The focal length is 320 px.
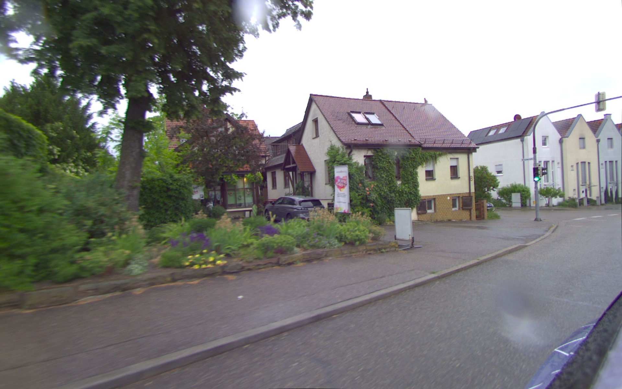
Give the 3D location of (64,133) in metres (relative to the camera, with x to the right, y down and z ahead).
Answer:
(-12.28, -2.80, 16.30)

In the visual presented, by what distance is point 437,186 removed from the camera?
19409 mm

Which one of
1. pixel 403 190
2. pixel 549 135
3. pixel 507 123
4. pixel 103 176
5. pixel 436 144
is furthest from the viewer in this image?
pixel 507 123

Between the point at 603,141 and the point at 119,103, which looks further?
the point at 603,141

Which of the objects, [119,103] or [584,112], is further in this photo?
[584,112]

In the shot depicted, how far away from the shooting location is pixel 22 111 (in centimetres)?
1519

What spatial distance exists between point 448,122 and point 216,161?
15.3 metres

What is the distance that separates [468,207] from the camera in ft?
64.6

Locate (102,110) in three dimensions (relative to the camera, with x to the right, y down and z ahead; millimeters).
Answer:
(-4492, -1696, 7086)

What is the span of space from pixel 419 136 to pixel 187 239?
1602 centimetres

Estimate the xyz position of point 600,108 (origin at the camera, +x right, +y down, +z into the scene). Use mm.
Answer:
(15424, -4166, 16873)

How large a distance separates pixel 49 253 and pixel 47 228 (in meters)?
0.87

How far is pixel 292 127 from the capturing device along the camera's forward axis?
27259 millimetres

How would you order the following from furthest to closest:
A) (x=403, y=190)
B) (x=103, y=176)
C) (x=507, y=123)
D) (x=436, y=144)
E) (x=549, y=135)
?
(x=507, y=123), (x=549, y=135), (x=436, y=144), (x=403, y=190), (x=103, y=176)

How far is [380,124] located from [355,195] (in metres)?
5.43

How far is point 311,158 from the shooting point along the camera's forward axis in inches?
789

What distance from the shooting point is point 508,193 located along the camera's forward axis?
35.8 m

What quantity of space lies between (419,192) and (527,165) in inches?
984

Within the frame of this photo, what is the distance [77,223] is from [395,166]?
14922 millimetres

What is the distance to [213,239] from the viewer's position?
6061 mm

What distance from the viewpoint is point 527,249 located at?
29.6ft

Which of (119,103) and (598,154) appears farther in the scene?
(598,154)

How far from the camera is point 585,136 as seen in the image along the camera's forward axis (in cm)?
3708
